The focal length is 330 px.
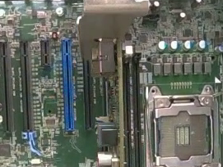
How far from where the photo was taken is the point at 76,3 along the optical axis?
0.341 m

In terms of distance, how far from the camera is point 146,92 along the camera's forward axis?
0.335m

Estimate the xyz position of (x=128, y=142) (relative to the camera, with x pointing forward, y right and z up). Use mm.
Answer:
(331, 18, -61)

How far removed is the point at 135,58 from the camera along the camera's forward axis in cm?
33.4

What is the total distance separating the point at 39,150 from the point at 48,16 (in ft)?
0.450

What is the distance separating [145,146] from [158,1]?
5.85 inches

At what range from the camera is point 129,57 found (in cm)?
33.1

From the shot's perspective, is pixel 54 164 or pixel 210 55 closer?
pixel 54 164

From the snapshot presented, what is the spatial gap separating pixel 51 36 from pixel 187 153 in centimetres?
18.5

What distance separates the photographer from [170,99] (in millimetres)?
339

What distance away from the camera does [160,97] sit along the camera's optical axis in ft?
1.107

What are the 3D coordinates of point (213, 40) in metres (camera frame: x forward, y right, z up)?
(0.351, 0.104, 0.043)

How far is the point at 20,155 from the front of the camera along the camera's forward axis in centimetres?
31.9

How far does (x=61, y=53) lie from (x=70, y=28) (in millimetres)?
27

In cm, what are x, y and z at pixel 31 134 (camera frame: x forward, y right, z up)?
(31.5, -7.9, -5.1)

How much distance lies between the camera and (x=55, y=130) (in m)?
0.326

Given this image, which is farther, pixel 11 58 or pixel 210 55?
pixel 210 55

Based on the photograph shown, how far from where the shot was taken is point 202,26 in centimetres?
35.2

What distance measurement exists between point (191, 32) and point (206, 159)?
133 millimetres

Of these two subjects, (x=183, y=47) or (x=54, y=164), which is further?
(x=183, y=47)

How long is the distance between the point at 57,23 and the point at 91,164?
0.487 feet
